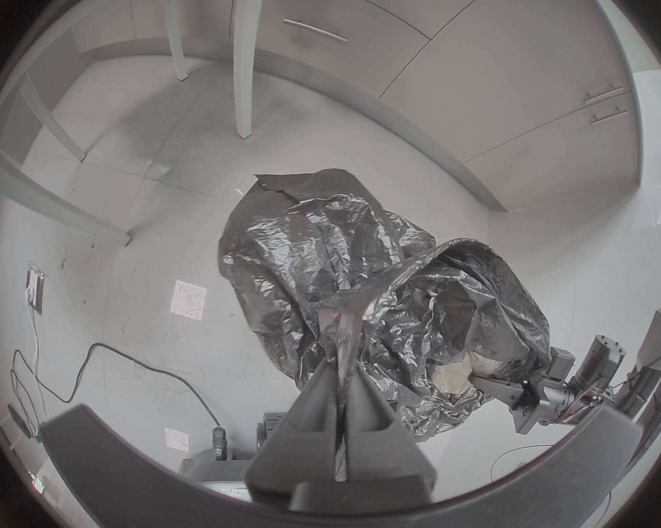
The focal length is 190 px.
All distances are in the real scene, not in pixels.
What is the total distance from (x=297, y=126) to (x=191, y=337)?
0.575m

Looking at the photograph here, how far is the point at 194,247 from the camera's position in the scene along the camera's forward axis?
343mm

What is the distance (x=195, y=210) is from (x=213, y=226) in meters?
0.057

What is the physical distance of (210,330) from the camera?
0.342m

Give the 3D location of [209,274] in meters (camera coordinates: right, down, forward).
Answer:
(-0.248, 0.022, 0.352)

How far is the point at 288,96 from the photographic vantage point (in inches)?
17.22

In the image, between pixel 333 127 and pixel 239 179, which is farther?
pixel 333 127

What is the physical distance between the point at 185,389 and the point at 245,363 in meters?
0.158

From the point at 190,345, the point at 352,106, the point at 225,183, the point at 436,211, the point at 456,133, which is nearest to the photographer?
the point at 190,345

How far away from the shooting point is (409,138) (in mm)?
571

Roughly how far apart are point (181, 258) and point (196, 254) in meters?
0.033

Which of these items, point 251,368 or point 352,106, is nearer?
point 251,368

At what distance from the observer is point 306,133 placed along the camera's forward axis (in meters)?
0.450

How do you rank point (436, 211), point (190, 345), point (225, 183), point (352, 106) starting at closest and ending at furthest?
1. point (190, 345)
2. point (225, 183)
3. point (352, 106)
4. point (436, 211)

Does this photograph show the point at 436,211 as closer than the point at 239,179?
No

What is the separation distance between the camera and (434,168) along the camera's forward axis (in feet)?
2.085

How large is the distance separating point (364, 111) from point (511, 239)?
2.722 feet

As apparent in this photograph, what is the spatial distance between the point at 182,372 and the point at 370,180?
67.4 centimetres

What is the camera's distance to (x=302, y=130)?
1.466ft

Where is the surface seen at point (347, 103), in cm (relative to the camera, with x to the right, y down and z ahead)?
(5.2, -52.6, 50.0)

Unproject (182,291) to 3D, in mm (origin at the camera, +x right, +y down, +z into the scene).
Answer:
(-302, 58, 328)

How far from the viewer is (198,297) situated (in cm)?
33.9

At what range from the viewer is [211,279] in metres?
0.352
